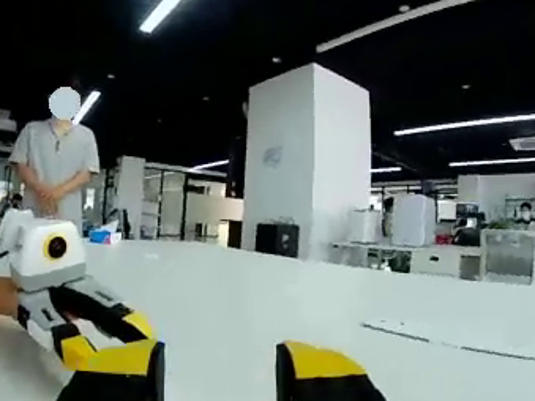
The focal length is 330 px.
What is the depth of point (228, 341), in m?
0.414
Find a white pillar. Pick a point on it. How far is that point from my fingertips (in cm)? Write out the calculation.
Where the fingertips would meet: at (248, 337), depth ≈ 12.8 cm
White pillar: at (305, 163), depth ≈ 312.8 cm
Ahead = object depth − fingertip depth = 312.8 − 12.8 = 300.0 cm
Right of the fingertips ≈ 80.4 cm
Down from the fingertips ≈ -41.9 cm
Distance = √(ahead² + right² + down²) = √(300.0² + 80.4² + (-41.9)²) = 313.4 cm
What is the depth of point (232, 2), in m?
2.640
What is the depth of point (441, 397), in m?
0.223
